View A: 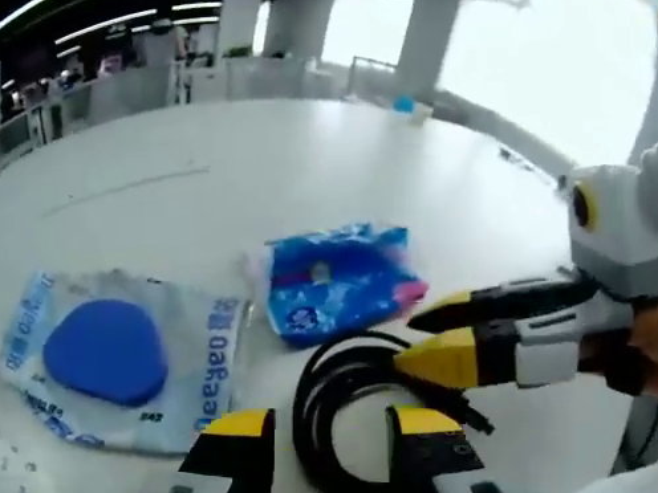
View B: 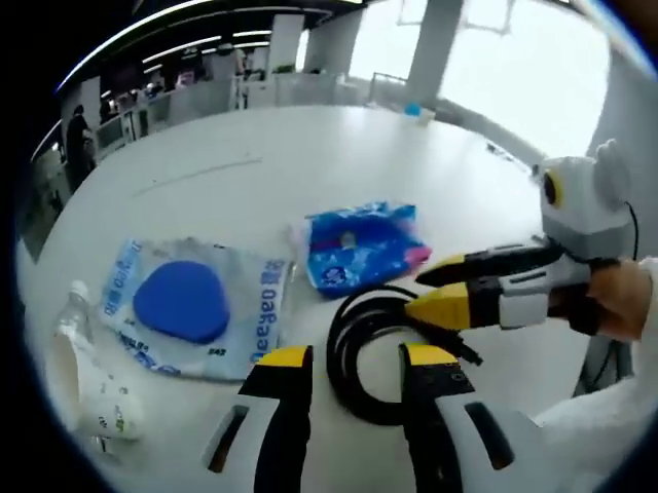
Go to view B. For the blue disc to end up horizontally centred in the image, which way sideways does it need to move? right
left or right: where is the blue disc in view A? left
